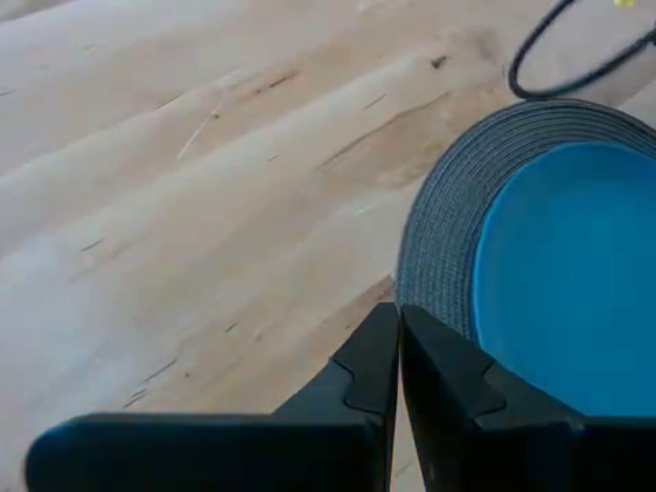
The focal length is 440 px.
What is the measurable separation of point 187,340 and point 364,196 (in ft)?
0.482

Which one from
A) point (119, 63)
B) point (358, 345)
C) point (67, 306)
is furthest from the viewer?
point (119, 63)

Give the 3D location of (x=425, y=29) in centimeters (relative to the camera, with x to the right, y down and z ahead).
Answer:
(7.9, -17.5, 35.4)

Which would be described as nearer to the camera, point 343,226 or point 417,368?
point 417,368

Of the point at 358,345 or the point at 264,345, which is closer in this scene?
the point at 358,345

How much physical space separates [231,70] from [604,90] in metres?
0.330

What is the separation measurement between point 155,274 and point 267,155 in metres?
0.103

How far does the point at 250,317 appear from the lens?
0.272 metres

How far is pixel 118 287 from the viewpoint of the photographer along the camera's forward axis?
25.6cm

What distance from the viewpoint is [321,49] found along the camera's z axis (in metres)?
0.326

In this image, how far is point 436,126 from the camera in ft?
1.097

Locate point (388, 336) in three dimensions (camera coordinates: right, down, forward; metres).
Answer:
(0.012, 0.017, 0.084)

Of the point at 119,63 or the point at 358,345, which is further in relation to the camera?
the point at 119,63

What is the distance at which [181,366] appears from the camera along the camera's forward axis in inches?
10.12

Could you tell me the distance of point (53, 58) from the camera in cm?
27.7

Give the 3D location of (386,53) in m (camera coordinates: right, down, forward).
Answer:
(0.045, -0.148, 0.339)

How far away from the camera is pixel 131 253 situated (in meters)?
0.263

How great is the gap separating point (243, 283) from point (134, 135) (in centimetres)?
11.3

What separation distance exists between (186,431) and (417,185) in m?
0.300

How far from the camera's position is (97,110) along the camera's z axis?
0.277 m

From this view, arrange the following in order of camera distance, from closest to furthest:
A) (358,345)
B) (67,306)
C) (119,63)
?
1. (358,345)
2. (67,306)
3. (119,63)

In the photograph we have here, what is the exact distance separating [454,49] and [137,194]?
0.267 m

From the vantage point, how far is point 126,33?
0.967 ft
